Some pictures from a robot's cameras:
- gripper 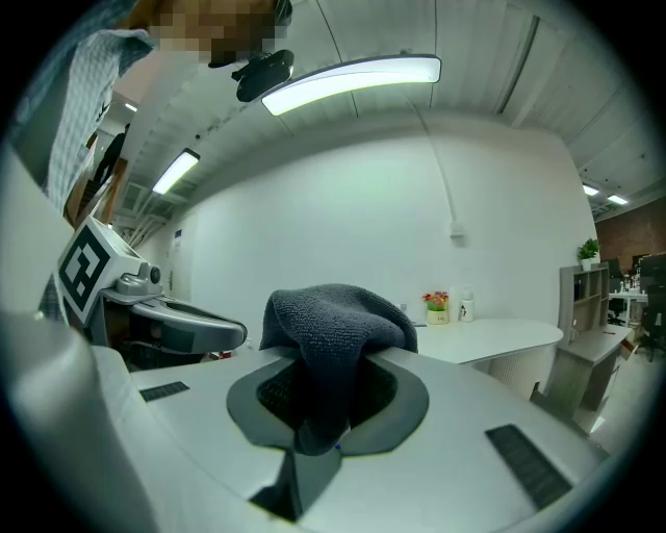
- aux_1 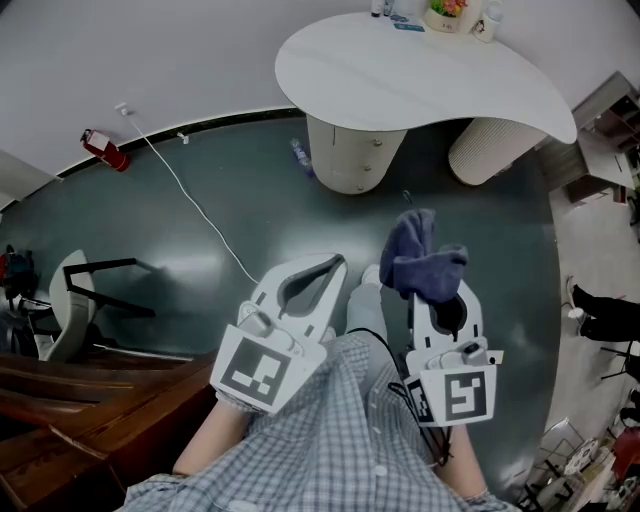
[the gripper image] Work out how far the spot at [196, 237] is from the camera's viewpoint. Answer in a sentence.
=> From the lens, the spot at [196, 237] is about 177 centimeters away.
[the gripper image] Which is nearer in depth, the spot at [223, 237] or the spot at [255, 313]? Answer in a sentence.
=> Comparing the spot at [223, 237] with the spot at [255, 313], the nearer to the camera is the spot at [255, 313].
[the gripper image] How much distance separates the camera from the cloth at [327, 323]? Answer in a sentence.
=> Looking through the camera, the cloth at [327, 323] is about 7 centimeters away.
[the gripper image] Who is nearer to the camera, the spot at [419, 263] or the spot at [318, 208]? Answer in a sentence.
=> Depth-wise, of the spot at [419, 263] and the spot at [318, 208], the nearer is the spot at [419, 263].
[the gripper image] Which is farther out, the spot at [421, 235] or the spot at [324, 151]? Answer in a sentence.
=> Ranking the spot at [421, 235] and the spot at [324, 151] by depth, the farther comes out as the spot at [324, 151].
